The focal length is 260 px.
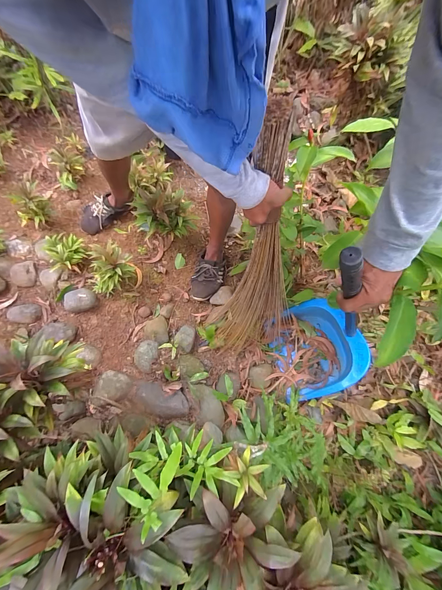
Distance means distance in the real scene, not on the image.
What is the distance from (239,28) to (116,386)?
85.9cm

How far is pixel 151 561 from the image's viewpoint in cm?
30.5

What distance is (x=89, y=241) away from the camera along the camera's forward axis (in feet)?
3.367

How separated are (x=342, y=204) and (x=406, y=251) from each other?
0.858m

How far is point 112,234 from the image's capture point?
1.054 meters

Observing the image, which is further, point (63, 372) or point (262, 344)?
point (262, 344)

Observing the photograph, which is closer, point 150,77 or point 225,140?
point 150,77

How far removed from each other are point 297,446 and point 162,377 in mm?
435

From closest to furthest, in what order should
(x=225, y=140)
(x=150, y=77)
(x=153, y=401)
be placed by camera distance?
(x=150, y=77)
(x=225, y=140)
(x=153, y=401)

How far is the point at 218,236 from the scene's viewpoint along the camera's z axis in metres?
0.841

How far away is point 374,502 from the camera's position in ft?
2.560

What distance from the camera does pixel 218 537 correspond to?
1.164ft

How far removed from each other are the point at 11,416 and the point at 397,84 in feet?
4.550

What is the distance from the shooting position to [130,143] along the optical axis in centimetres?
57.6

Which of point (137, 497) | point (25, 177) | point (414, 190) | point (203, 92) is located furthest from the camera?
point (25, 177)

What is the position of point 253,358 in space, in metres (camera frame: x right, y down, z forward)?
(0.116, 0.226, 0.928)

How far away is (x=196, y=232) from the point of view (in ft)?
3.497

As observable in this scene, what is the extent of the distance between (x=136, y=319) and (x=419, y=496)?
1138mm

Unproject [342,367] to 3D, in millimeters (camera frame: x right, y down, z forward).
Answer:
(392, 232, 840)

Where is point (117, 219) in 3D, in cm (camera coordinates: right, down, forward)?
(-41.8, -30.5, 104.7)

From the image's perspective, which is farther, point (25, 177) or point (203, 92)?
point (25, 177)

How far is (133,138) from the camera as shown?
562 millimetres

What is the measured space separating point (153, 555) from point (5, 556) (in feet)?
0.502
